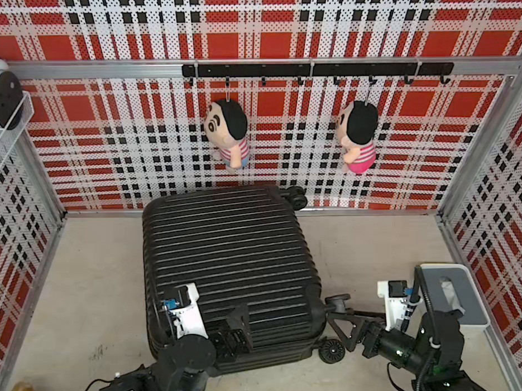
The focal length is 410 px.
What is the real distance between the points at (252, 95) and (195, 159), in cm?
25.7
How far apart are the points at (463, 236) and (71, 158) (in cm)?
114.8
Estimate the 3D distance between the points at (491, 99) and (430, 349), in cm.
71.5
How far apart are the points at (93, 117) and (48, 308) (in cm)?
49.7
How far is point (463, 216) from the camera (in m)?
1.21
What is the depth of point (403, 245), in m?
1.17
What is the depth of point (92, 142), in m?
1.09
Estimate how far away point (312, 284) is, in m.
0.82
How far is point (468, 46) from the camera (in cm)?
89.8
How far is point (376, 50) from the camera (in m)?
0.91
